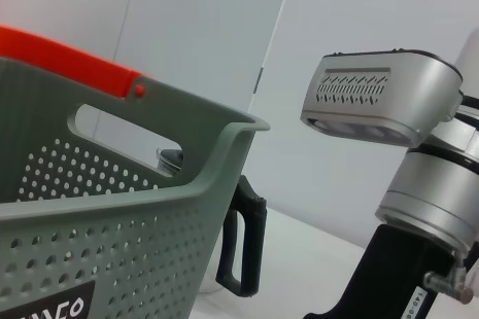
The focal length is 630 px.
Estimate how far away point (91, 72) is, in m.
0.487
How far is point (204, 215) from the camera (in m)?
0.363
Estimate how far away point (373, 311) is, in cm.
35.8
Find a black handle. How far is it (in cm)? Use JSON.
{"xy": [245, 203], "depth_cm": 55.5}
